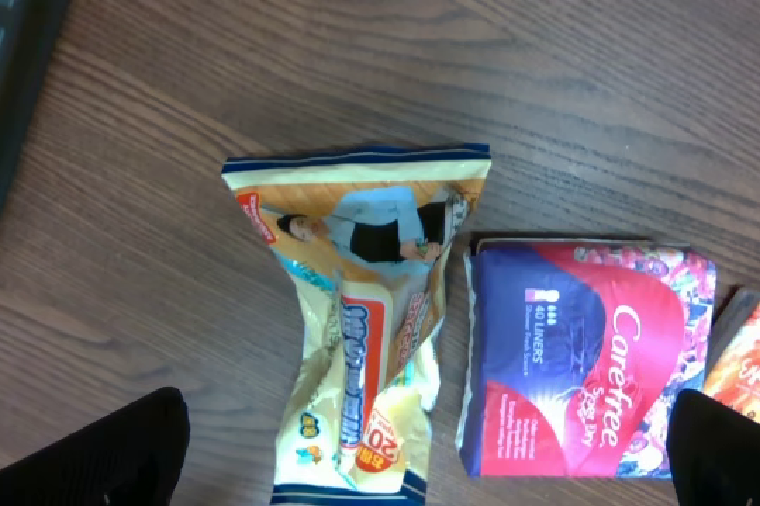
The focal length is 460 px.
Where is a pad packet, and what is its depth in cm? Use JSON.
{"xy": [593, 309], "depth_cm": 22.7}
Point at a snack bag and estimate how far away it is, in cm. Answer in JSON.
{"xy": [358, 211], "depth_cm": 21.9}
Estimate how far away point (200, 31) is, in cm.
26.5
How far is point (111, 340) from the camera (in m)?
0.302
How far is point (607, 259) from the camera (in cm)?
22.9
